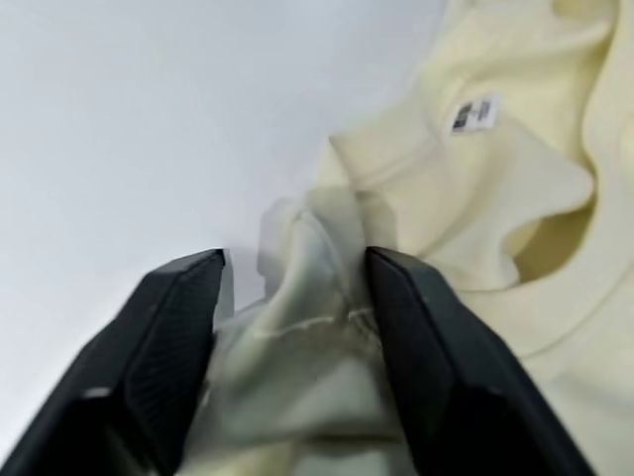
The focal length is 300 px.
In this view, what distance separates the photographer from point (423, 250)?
0.103 meters

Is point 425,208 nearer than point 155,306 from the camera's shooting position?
No

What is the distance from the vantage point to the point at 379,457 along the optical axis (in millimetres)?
70

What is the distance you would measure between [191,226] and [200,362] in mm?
49

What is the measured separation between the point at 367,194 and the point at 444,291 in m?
0.054

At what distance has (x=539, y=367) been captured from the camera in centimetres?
8.0

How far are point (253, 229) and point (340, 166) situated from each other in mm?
40

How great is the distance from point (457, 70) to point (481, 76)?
10 mm

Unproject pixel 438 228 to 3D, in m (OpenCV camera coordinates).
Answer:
(0.042, -0.008, 0.104)

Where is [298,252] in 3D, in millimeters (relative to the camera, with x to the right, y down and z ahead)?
(-5, 0, 84)

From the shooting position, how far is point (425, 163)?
0.113 metres

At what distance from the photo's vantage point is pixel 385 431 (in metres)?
0.072

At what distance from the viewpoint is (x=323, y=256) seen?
0.086m

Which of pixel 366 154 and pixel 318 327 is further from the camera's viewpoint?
pixel 366 154

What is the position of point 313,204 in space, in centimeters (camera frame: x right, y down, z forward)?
(-0.1, -1.6, 10.2)

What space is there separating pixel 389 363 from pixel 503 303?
1.56 inches

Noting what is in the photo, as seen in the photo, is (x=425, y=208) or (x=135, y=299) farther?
(x=425, y=208)

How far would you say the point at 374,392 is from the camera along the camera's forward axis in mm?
75

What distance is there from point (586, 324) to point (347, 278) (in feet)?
0.222

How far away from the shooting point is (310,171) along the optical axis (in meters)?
0.114

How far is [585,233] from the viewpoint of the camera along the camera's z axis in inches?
3.58
